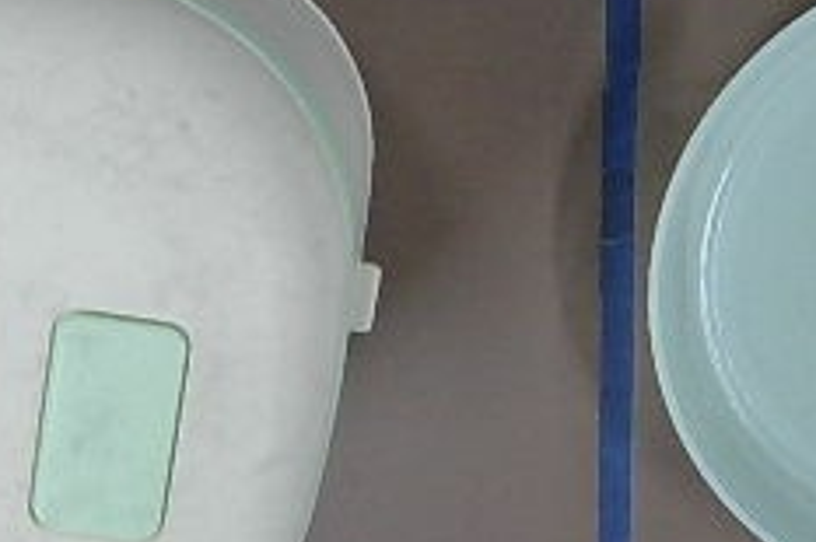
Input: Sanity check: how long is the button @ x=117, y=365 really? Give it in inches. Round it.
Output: Around 2 inches, longest side.
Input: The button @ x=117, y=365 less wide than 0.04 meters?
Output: yes
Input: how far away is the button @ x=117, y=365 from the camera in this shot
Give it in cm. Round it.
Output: 31 centimeters, roughly.
